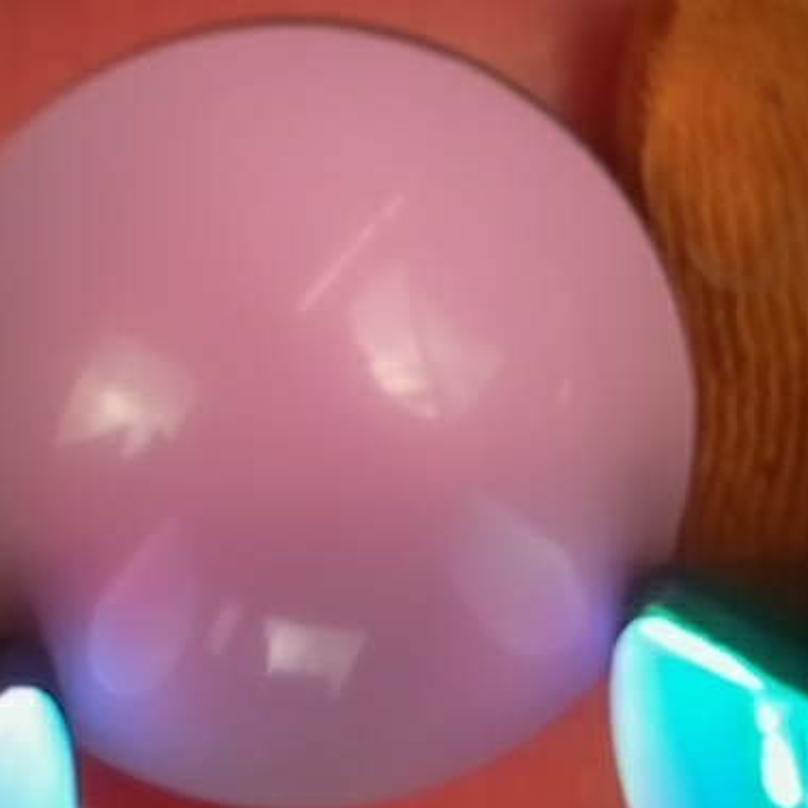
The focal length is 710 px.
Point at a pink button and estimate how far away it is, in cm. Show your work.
Location: (300, 393)
Edge pixels: (21, 129), (578, 696)
Span in the image = sqrt((578 - 21)^2 + (696 - 129)^2) = 795 px
Real span ≈ 6.8 cm
Depth = focal length * real span / span in the image = 710 * 6.8 / 795 = 6.1 cm
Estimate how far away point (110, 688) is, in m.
0.061
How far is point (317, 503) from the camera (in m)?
0.057
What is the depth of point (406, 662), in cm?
6.0
